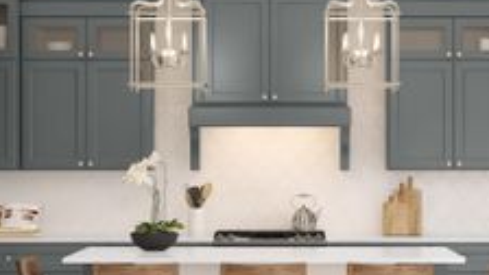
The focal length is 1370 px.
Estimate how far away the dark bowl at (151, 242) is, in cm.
832.0
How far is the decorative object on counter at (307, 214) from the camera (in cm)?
1048.4
